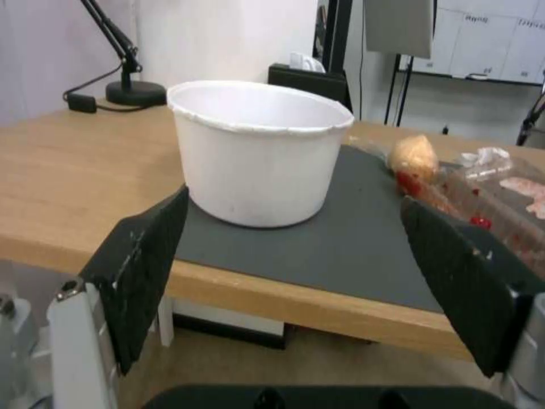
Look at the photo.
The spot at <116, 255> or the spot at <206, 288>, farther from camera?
the spot at <206, 288>

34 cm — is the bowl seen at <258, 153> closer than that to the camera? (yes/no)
yes

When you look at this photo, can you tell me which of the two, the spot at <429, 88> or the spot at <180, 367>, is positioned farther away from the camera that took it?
the spot at <429, 88>

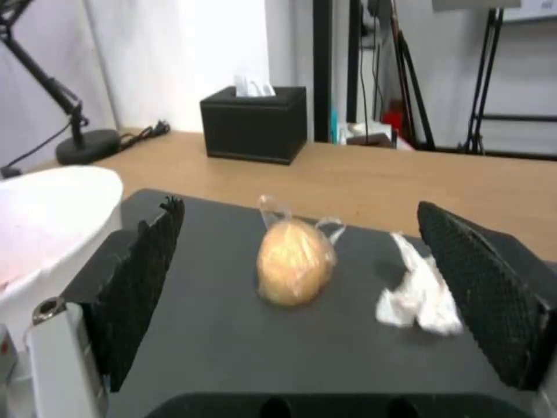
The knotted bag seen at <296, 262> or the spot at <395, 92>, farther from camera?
the spot at <395, 92>

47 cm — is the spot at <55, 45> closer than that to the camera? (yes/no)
no

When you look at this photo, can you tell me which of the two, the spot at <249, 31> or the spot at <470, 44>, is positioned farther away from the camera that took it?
the spot at <470, 44>

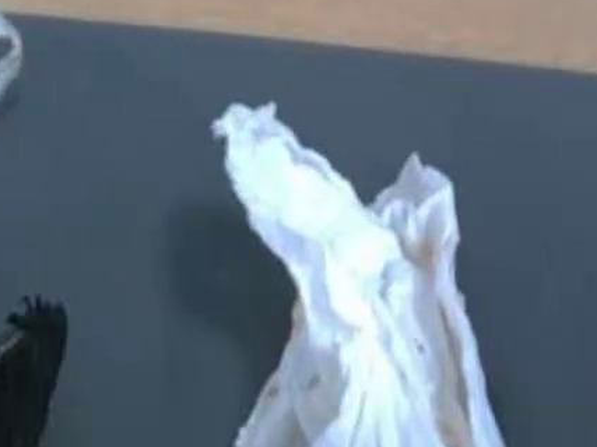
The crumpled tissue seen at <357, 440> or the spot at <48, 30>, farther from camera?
the spot at <48, 30>

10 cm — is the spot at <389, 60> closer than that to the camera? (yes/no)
no

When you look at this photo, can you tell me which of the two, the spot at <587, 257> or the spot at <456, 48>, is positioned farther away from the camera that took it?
the spot at <456, 48>

